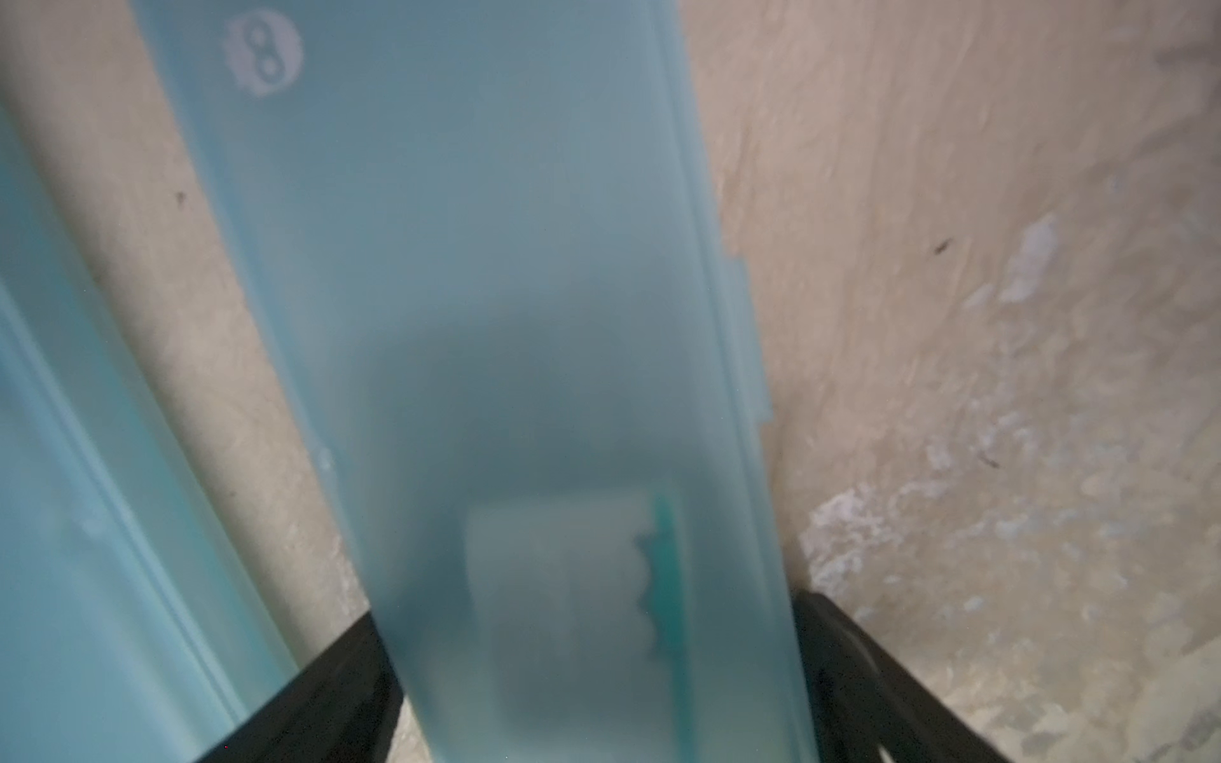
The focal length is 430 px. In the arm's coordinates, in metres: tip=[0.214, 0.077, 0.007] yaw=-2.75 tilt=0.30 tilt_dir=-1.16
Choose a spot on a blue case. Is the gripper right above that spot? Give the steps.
Blue case: pixel (142, 645)
Where the gripper would land: (606, 615)
Offset right in the picture ≈ -0.090 m
Offset up in the picture ≈ 0.004 m
Picture right, in the arm's axes = (cos(yaw), sin(yaw)) = (cos(-2.75), sin(-2.75)) = (-0.924, -0.382)
Picture up, in the arm's axes = (-sin(yaw), cos(yaw)) = (0.382, -0.924)
Move = offset right * picture right + offset up * picture up = -0.090 * (-0.924, -0.382) + 0.004 * (0.382, -0.924) = (0.085, 0.031) m
Goal = tip + move = (0.214, 0.077) + (0.085, 0.031) = (0.299, 0.108) m
Length of the move = sqrt(0.085^2 + 0.031^2) = 0.090 m
Lined up (within 0.02 m)? 0.090 >= 0.02, so no
